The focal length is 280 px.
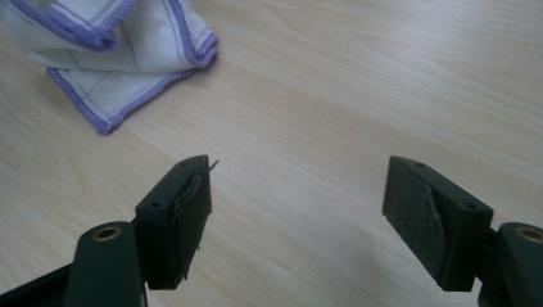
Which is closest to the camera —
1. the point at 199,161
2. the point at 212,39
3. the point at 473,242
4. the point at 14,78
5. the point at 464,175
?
the point at 473,242

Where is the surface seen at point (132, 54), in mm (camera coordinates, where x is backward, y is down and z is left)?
(-187, -66, 93)

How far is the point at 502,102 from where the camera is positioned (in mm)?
156

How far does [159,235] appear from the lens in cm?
6.4

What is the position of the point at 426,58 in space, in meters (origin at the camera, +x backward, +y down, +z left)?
(-0.180, -0.062, -0.101)

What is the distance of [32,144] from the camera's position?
18.3 cm

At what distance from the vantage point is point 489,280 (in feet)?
0.208

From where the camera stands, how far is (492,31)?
7.28 inches

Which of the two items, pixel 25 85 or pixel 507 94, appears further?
pixel 25 85

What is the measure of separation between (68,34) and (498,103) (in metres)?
0.244

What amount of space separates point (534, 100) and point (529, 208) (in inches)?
2.66

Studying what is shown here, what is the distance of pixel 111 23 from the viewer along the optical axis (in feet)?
0.527

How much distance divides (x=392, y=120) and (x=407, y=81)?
3.3cm

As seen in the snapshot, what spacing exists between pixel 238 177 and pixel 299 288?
63 millimetres

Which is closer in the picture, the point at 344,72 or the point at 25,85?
the point at 344,72

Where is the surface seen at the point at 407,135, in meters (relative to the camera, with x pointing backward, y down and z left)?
(-0.152, -0.010, -0.074)

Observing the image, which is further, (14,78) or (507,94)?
(14,78)

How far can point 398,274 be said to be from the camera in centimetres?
11.8

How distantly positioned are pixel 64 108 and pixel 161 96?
0.236ft

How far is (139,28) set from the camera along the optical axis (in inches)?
7.08

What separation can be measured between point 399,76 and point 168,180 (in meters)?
0.157

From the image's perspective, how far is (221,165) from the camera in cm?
15.7

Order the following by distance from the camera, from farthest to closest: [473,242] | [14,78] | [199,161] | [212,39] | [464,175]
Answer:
[14,78] → [212,39] → [464,175] → [199,161] → [473,242]
